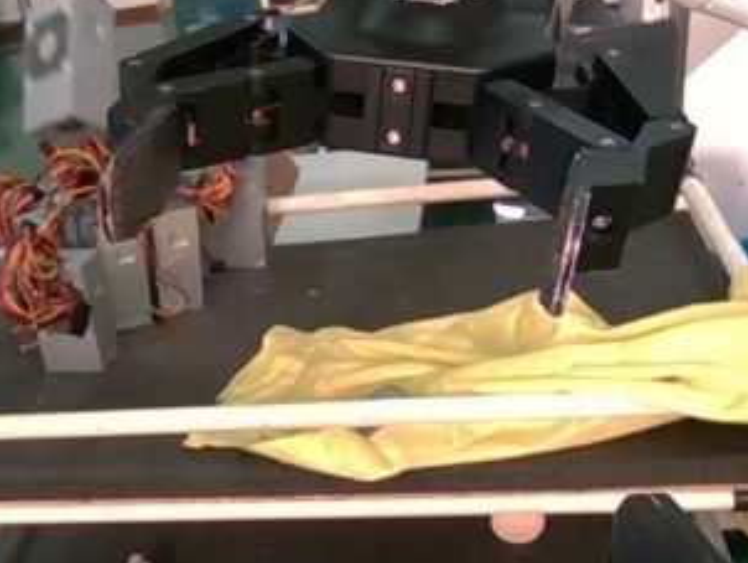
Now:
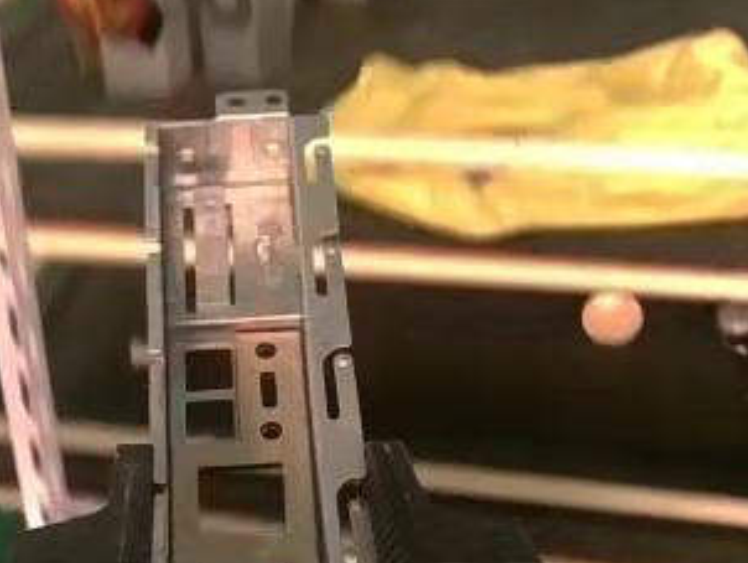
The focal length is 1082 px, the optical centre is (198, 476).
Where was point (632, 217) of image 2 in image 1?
[497, 452]
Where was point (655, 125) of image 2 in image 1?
[505, 375]
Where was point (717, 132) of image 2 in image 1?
[554, 379]
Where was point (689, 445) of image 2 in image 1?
out of view
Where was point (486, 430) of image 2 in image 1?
out of view
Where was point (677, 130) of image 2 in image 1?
[527, 374]
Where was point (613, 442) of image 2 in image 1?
out of view
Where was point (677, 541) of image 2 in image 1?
out of view
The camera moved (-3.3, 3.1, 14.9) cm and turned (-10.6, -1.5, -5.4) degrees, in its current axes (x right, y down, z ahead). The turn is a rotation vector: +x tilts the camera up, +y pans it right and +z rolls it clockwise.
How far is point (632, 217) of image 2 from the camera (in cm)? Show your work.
Same point in image 1: (497, 452)
Lens distortion: small
Without the rotation = (497, 452) rotated by (10.6, 1.5, 5.4) degrees = (544, 279)
Parallax in x = 544 - 632 = -88 px
Pixels from centre = 544 - 198 = 346 px
Depth = (focal length * move right - pixels from centre * move ahead) / parallax = (1082 * (-3.3) - 346 * 14.9) / (-88) = (-3570.6 - 5155.4) / (-88) = -8726 / (-88) = 99.2 cm
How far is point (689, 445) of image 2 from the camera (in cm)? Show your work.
Same point in image 1: out of view, so can't triangulate
Depth ~ 132.8 cm
